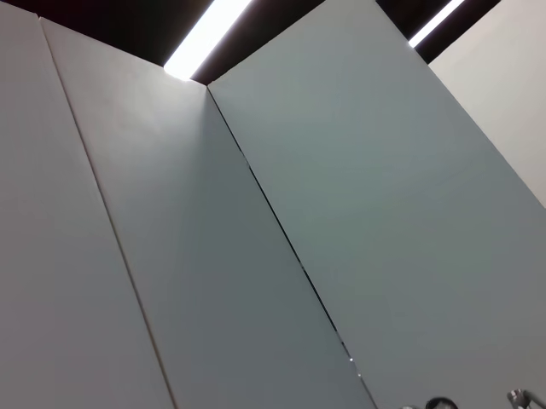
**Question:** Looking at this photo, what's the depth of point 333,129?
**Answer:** roughly 999 mm

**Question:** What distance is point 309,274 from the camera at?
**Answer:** roughly 948 mm

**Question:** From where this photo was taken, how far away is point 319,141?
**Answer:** roughly 1008 mm

